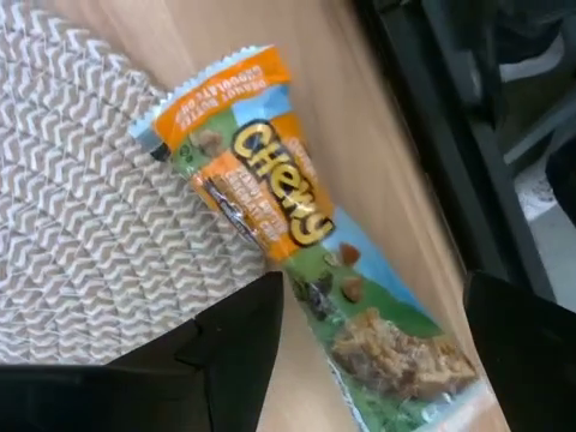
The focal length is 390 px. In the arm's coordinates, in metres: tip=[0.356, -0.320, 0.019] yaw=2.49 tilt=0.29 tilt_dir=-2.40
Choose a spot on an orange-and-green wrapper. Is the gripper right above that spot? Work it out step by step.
Orange-and-green wrapper: pixel (300, 241)
Going straight down, the gripper lands at: (349, 265)
Error right in the image ≈ -0.018 m
Error up in the image ≈ 0.012 m
Image right, in the arm's axes = (cos(yaw), sin(yaw)) = (cos(2.49), sin(2.49)) = (-0.795, 0.606)
Image up, in the arm's axes = (-sin(yaw), cos(yaw)) = (-0.606, -0.795)
Move = error right * image right + error up * image up = -0.018 * (-0.795, 0.606) + 0.012 * (-0.606, -0.795) = (0.007, -0.020) m
New position = tip + move = (0.356, -0.320) + (0.007, -0.020) = (0.363, -0.340) m
Distance to move = sqrt(0.007^2 + (-0.020)^2) = 0.021 m
Lined up (within 0.02 m)? 0.021 >= 0.02, so no
